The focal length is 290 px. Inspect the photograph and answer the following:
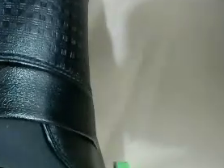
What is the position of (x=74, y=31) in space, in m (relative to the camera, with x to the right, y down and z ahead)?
(-0.016, -0.023, 0.126)

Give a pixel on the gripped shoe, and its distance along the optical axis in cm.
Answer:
(18, 60), 11.2 cm

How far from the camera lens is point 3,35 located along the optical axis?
114 mm

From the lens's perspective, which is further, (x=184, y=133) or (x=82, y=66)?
(x=184, y=133)

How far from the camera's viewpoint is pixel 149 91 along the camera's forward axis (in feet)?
0.627

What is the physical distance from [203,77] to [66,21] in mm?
101

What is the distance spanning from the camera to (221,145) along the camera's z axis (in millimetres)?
200

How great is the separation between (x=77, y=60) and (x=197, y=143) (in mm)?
120

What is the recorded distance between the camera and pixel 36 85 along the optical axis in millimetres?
109

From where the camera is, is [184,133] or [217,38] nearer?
[217,38]

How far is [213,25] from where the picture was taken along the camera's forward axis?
0.172 metres

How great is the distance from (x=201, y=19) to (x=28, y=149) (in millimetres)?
127

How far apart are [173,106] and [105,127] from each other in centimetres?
4.9

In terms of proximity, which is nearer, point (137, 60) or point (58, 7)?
point (58, 7)

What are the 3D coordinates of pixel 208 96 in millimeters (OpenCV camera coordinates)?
(64, 8, 188)

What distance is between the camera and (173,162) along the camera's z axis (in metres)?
0.208

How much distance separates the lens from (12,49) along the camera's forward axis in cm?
11.3

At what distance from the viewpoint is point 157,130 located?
7.89 inches
